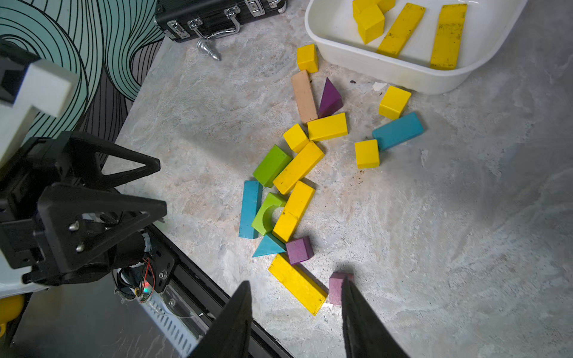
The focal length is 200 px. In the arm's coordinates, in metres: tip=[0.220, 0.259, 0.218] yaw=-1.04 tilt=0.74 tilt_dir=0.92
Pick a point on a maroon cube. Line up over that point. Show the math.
Maroon cube: pixel (299, 249)
Where the gripper would land: (340, 246)
Offset right in the image ≈ -0.055 m
Offset up in the image ≈ -0.003 m
Image right, in the arm's axes = (cos(yaw), sin(yaw)) = (cos(-1.04), sin(-1.04)) = (0.506, -0.862)
Image up, in the arm's axes = (-sin(yaw), cos(yaw)) = (0.862, 0.506)
Move = offset right × image right + offset up × image up = -0.055 × (0.506, -0.862) + (-0.003) × (0.862, 0.506) = (-0.030, 0.046) m
Target = tip + move = (0.220, 0.259) + (-0.030, 0.046) = (0.190, 0.305) m
Distance to move = √((-0.030)² + 0.046²) = 0.055 m
Lined up already (within 0.02 m)? 0.055 ≥ 0.02, so no
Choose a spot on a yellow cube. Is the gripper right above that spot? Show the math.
Yellow cube: pixel (394, 100)
Where the gripper would land: (340, 246)
Offset right in the image ≈ 0.083 m
Offset up in the image ≈ 0.185 m
Image right, in the arm's axes = (cos(yaw), sin(yaw)) = (cos(-1.04), sin(-1.04)) = (0.506, -0.862)
Image up, in the arm's axes = (-sin(yaw), cos(yaw)) = (0.862, 0.506)
Move = offset right × image right + offset up × image up = 0.083 × (0.506, -0.862) + 0.185 × (0.862, 0.506) = (0.201, 0.022) m
Target = tip + move = (0.220, 0.259) + (0.201, 0.022) = (0.421, 0.281) m
Distance to move = √(0.201² + 0.022²) = 0.202 m
Lined up (within 0.02 m)? 0.202 ≥ 0.02, so no
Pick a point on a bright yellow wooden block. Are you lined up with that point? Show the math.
Bright yellow wooden block: pixel (295, 280)
Where the gripper would land: (340, 246)
Offset right in the image ≈ -0.065 m
Offset up in the image ≈ -0.045 m
Image right, in the arm's axes = (cos(yaw), sin(yaw)) = (cos(-1.04), sin(-1.04)) = (0.506, -0.862)
Image up, in the arm's axes = (-sin(yaw), cos(yaw)) = (0.862, 0.506)
Move = offset right × image right + offset up × image up = -0.065 × (0.506, -0.862) + (-0.045) × (0.862, 0.506) = (-0.072, 0.033) m
Target = tip + move = (0.220, 0.259) + (-0.072, 0.033) = (0.148, 0.292) m
Distance to move = √((-0.072)² + 0.033²) = 0.079 m
Lined up (within 0.02 m)? 0.079 ≥ 0.02, so no
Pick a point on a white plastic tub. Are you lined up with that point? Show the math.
White plastic tub: pixel (492, 16)
Where the gripper would land: (340, 246)
Offset right in the image ≈ 0.210 m
Offset up in the image ≈ 0.283 m
Image right, in the arm's axes = (cos(yaw), sin(yaw)) = (cos(-1.04), sin(-1.04)) = (0.506, -0.862)
Image up, in the arm's axes = (-sin(yaw), cos(yaw)) = (0.862, 0.506)
Move = offset right × image right + offset up × image up = 0.210 × (0.506, -0.862) + 0.283 × (0.862, 0.506) = (0.350, -0.038) m
Target = tip + move = (0.220, 0.259) + (0.350, -0.038) = (0.570, 0.221) m
Distance to move = √(0.350² + (-0.038)²) = 0.352 m
Lined up (within 0.02 m)? 0.352 ≥ 0.02, so no
